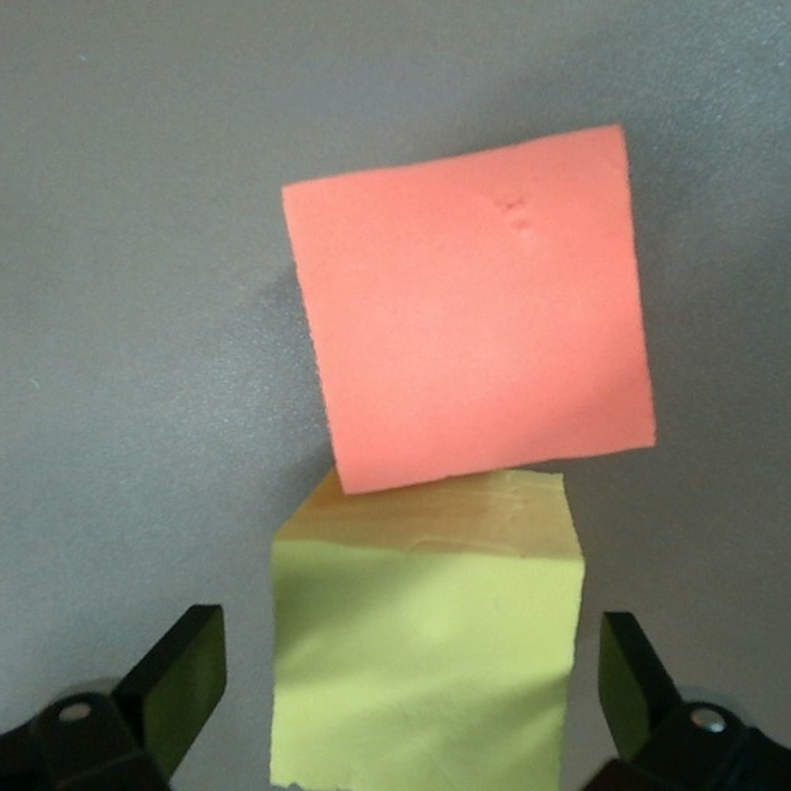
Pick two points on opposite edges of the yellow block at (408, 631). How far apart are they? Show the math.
True size ≈ 6.2 cm
Endpoints: (276, 631), (574, 631)
Apparent size = 574 - 276 = 298 px
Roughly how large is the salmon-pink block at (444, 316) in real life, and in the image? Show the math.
True size ≈ 6.1 cm
Endpoints: (313, 338), (638, 284)
Apparent size = √((638 - 313)² + (338 - 284)²) = 329 px
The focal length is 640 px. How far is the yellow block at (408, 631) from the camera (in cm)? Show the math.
Depth = focal length · true size / apparent size = 640 · 6.2 / 298 = 13.3 cm
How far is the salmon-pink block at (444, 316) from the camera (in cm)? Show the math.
Depth = focal length · true size / apparent size = 640 · 6.1 / 329 = 11.9 cm
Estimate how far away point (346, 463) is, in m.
0.125
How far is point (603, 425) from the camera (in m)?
0.121
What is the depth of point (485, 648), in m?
0.131
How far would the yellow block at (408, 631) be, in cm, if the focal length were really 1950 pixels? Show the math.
Depth = focal length · true size / apparent size = 1950 · 6.2 / 298 = 40.6 cm
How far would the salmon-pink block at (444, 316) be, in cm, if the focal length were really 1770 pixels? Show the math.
Depth = focal length · true size / apparent size = 1770 · 6.1 / 329 = 32.8 cm
